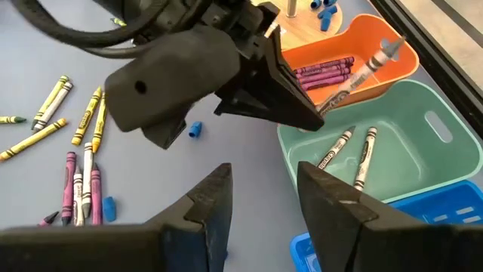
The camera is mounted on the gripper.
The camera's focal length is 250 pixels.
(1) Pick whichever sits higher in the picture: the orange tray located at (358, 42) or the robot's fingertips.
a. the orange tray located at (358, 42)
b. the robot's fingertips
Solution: a.
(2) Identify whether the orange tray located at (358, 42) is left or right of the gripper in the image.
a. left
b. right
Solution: b.
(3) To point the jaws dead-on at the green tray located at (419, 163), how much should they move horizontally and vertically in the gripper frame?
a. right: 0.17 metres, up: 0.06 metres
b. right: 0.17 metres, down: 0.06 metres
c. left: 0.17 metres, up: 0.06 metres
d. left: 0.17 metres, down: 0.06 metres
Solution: b.
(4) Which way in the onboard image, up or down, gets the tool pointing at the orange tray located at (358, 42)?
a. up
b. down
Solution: a.
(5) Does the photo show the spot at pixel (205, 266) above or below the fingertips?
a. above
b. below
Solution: b.
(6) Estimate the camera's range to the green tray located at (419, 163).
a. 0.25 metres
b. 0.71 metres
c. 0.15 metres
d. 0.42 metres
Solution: a.
